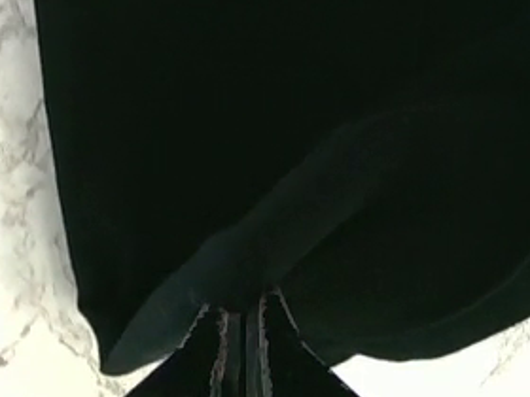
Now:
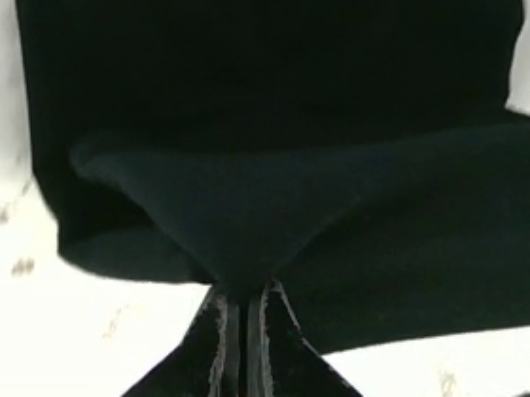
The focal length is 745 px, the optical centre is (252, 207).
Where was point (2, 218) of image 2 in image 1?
[1, 361]
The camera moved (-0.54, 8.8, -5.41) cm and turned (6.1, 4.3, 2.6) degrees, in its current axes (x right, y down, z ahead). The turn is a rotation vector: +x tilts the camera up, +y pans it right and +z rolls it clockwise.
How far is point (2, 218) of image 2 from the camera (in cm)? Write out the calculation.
In image 1: (1, 361)
Lens distortion: small
With the camera's turn undone = (1, 361) rotated by (-6.1, -4.3, -2.6) degrees = (-62, 465)
Parallax in y = 465 - 218 = 247 px
Pixels from centre = 465 - 207 = 258 px
Depth = (focal length · move down - pixels from centre · move ahead) / parallax = (745 · 8.8 - 258 · (-5.41)) / 247 = (6556 - (-1395.78)) / 247 = 7951.78 / 247 = 32.2 cm
